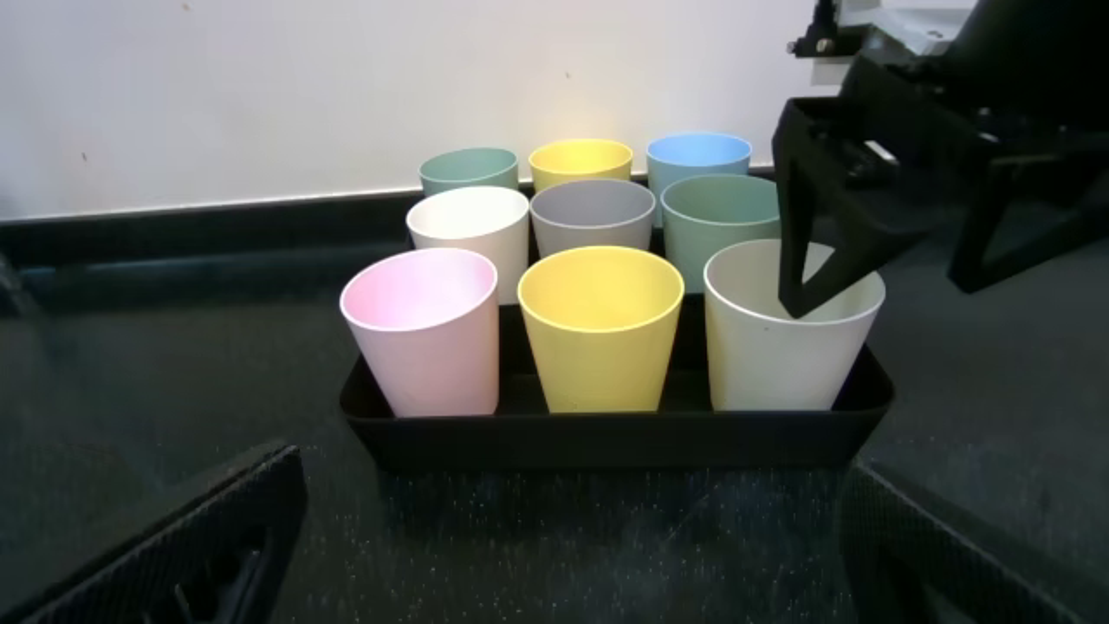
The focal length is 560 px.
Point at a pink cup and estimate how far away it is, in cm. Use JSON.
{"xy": [423, 330], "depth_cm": 25.0}
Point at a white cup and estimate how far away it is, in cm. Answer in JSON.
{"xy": [787, 347], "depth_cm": 24.1}
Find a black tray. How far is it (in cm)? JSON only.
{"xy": [607, 437], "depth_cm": 27.2}
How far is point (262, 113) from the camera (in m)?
0.50
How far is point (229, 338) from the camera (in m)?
0.42
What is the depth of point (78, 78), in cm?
48.0
